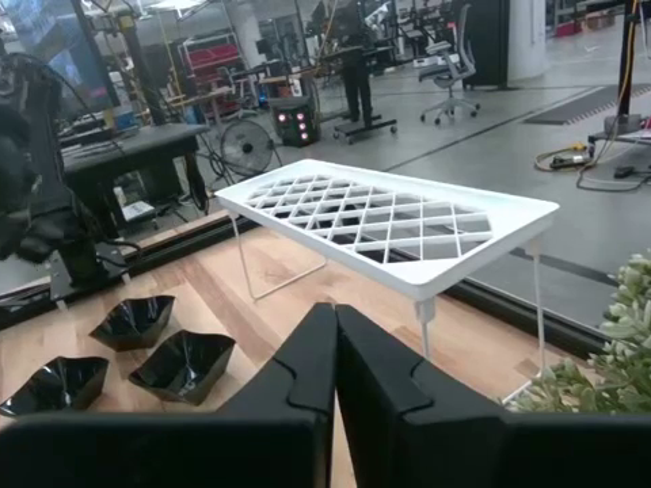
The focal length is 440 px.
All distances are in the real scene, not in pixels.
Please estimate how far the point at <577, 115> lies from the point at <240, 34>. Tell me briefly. Roughly 9.0 feet in a straight line.
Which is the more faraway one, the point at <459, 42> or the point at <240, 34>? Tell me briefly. The point at <459, 42> is further.
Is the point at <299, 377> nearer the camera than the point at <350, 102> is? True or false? True
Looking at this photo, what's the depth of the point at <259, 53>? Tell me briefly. I'd say 12.3 feet.
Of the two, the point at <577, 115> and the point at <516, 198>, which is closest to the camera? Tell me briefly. The point at <516, 198> sits closer.
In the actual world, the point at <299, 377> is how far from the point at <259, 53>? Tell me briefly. Roughly 13.4 feet.
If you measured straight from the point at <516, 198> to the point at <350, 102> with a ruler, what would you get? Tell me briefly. 12.9 feet
